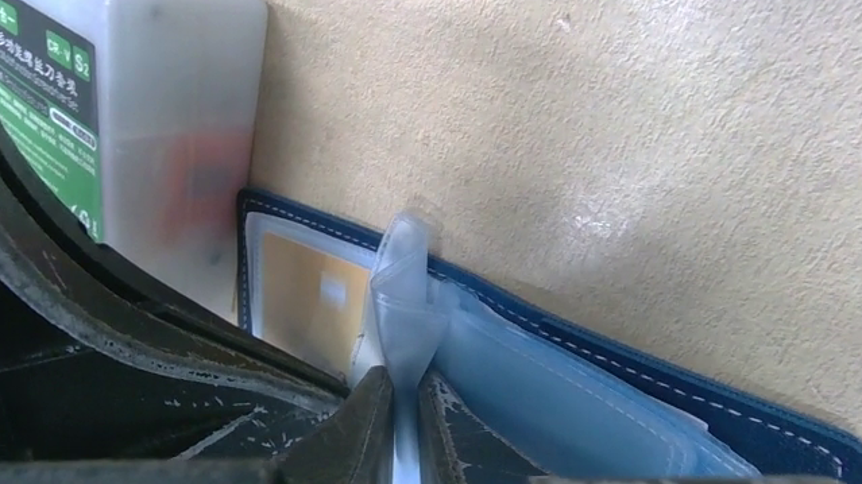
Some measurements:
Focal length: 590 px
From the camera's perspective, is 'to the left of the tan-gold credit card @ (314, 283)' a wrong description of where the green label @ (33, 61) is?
No

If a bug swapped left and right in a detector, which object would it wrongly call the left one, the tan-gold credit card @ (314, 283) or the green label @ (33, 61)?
The tan-gold credit card

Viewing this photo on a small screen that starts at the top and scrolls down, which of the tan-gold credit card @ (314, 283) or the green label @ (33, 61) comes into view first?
The green label

